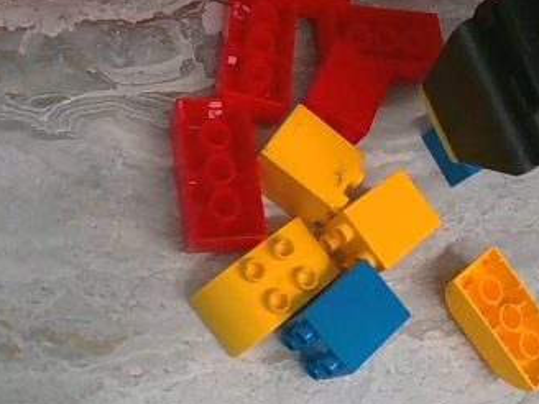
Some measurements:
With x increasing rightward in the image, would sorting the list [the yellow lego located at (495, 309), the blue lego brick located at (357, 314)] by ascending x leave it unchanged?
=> no
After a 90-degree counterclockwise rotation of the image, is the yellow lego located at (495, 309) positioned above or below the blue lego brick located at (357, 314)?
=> above
